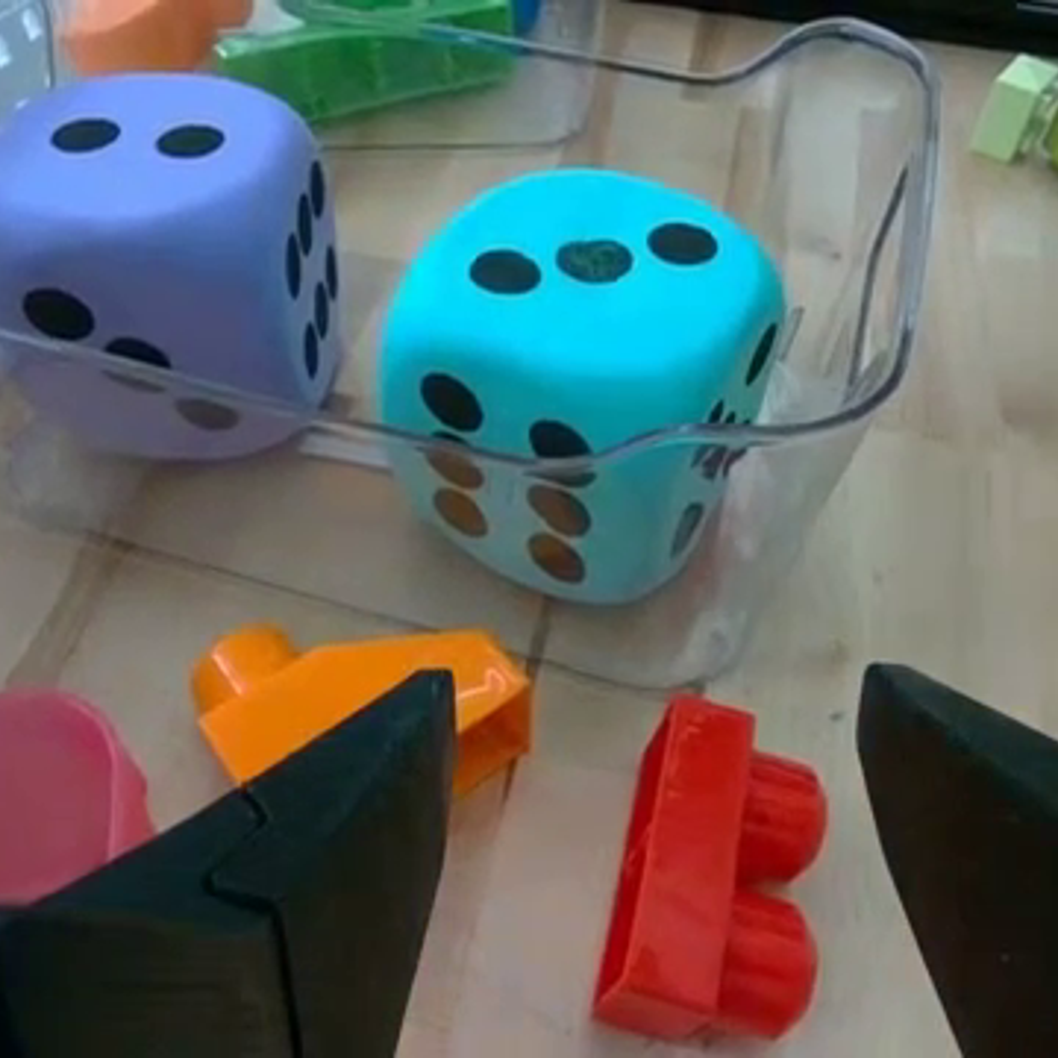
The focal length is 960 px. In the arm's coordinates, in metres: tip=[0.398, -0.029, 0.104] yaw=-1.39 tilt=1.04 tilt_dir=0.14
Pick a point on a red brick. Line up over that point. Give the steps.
Red brick: at (703, 865)
Where the gripper would land: (604, 953)
Error right in the picture ≈ 0.019 m
Error up in the picture ≈ 0.014 m
Picture right, in the arm's axes = (cos(yaw), sin(yaw)) = (cos(-1.39), sin(-1.39)) = (0.180, -0.984)
Picture up, in the arm's axes = (-sin(yaw), cos(yaw)) = (0.984, 0.180)
Move = error right × picture right + error up × picture up = 0.019 × (0.180, -0.984) + 0.014 × (0.984, 0.180) = (0.017, -0.016) m
New position = tip + move = (0.398, -0.029) + (0.017, -0.016) = (0.415, -0.045) m
Distance to move = √(0.017² + (-0.016)²) = 0.023 m
Lined up already (within 0.02 m)? 0.023 ≥ 0.02, so no
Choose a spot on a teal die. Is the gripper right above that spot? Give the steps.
Teal die: at (571, 377)
Where the gripper would land: (604, 953)
Error right in the picture ≈ -0.009 m
Error up in the picture ≈ 0.098 m
Picture right, in the arm's axes = (cos(yaw), sin(yaw)) = (cos(-1.39), sin(-1.39)) = (0.180, -0.984)
Picture up, in the arm's axes = (-sin(yaw), cos(yaw)) = (0.984, 0.180)
Move = error right × picture right + error up × picture up = -0.009 × (0.180, -0.984) + 0.098 × (0.984, 0.180) = (0.095, 0.026) m
New position = tip + move = (0.398, -0.029) + (0.095, 0.026) = (0.493, -0.003) m
Distance to move = √(0.095² + 0.026²) = 0.098 m
Lined up (within 0.02 m)? 0.098 ≥ 0.02, so no
